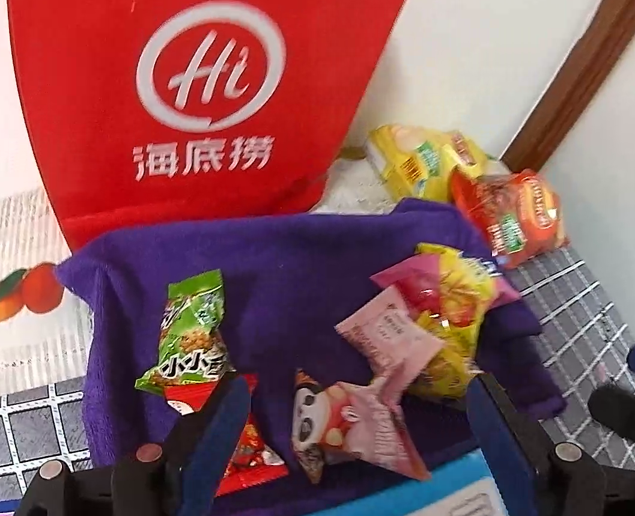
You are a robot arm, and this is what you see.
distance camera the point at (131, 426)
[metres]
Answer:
0.181 meters
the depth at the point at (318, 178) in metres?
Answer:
0.303 meters
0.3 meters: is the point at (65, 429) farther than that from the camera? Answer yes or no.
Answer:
no
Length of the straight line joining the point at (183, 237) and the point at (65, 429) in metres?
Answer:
0.161 meters
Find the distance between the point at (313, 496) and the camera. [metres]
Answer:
0.184 meters
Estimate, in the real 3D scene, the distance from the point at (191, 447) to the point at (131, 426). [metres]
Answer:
0.145 meters
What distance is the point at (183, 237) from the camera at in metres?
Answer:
0.261 meters
